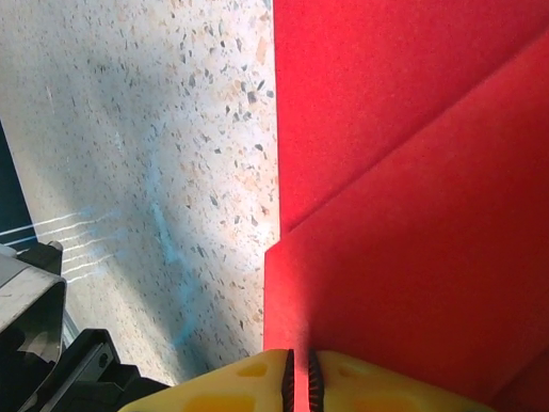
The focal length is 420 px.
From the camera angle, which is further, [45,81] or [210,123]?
[45,81]

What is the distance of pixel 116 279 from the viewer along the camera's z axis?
0.886 ft

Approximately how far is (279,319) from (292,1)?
6.4cm

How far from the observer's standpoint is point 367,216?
0.220 feet

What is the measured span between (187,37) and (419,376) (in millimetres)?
100

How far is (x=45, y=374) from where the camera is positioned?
0.448ft

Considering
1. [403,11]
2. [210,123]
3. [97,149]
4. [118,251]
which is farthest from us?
[118,251]

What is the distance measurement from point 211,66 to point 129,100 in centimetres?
6.7

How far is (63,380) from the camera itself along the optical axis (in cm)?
16.3

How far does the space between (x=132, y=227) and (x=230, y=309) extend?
0.089m

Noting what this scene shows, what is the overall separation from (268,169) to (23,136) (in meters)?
0.408

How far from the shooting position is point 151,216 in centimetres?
18.0

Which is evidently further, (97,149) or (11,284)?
(97,149)

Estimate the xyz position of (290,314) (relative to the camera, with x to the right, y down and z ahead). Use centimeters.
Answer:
(0.3, 2.3, 9.0)

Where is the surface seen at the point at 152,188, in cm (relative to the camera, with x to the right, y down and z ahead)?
(-4.8, -0.7, 16.9)

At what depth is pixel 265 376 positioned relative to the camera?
7.4 cm

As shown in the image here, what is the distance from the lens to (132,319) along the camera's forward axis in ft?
0.876

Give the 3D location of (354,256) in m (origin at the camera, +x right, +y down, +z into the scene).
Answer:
(0.014, 0.009, 0.071)

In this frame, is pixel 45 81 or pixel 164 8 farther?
pixel 45 81

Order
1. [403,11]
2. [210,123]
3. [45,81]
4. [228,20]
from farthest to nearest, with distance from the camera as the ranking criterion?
[45,81] → [210,123] → [228,20] → [403,11]

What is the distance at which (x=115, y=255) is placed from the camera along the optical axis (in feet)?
0.835

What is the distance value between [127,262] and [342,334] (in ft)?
0.600

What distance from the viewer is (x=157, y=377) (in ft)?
0.849
